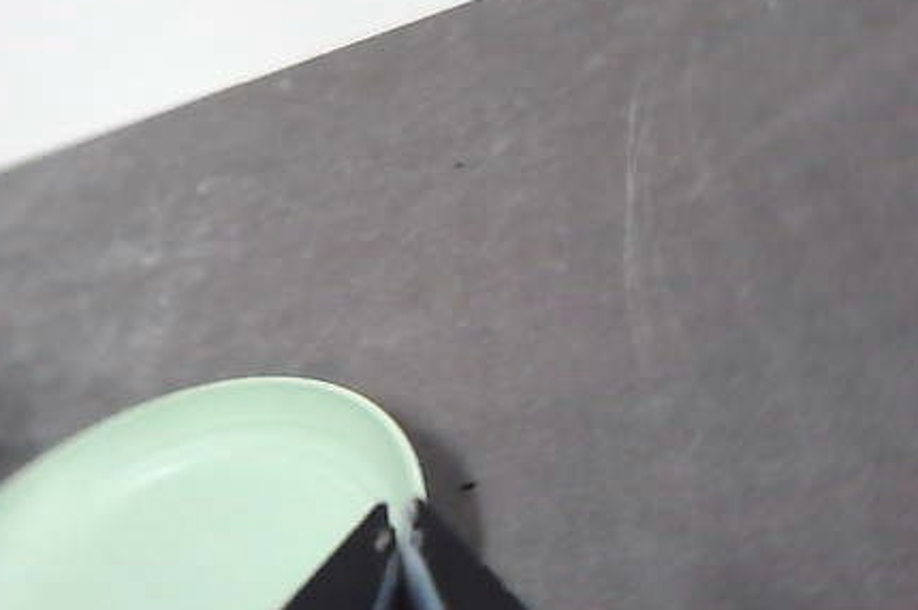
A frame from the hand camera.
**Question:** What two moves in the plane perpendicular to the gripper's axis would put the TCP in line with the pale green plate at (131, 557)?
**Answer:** Move 3.7 inches to the left and 4.8 inches down.

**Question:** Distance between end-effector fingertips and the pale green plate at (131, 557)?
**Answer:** Distance is 9.1 inches.

